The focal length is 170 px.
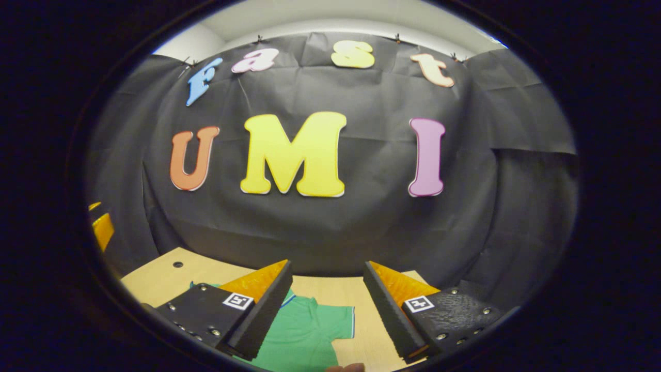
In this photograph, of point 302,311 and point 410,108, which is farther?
point 410,108

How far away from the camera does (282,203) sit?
52.4 centimetres

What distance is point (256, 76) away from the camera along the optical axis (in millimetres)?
496

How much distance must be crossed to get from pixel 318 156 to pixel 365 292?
542 mm

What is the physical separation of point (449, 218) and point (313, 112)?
68.8cm

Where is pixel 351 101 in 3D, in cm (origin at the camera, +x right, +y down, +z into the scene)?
(7.3, -36.9, 52.0)

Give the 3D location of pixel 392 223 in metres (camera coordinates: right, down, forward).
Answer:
(0.210, 0.130, 0.533)

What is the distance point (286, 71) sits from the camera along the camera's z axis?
507mm

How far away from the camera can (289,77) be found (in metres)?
0.510

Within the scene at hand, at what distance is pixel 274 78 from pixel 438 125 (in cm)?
68.8

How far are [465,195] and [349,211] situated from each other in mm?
498

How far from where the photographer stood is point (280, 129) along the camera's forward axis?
514 millimetres

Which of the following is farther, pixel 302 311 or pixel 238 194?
pixel 238 194

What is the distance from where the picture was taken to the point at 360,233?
1.750 feet

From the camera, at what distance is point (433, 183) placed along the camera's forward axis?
0.516m

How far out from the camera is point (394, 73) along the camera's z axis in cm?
52.2

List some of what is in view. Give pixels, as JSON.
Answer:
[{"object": "shirt", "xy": [304, 332]}]

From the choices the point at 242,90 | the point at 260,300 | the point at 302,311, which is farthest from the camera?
the point at 242,90
